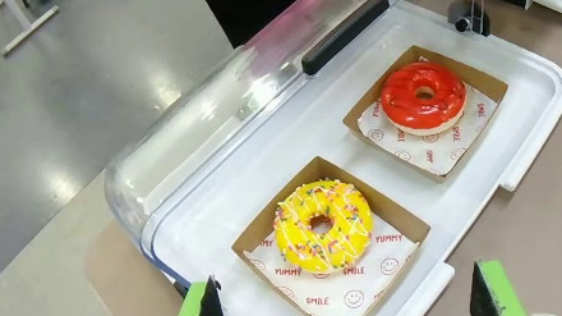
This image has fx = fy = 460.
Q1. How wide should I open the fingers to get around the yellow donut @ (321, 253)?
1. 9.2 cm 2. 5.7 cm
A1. 1. 9.2 cm

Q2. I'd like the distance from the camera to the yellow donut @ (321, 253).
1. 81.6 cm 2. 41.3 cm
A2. 2. 41.3 cm

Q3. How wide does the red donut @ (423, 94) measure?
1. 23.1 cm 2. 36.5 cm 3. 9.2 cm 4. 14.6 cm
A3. 3. 9.2 cm

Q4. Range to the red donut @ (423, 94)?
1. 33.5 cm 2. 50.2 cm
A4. 2. 50.2 cm

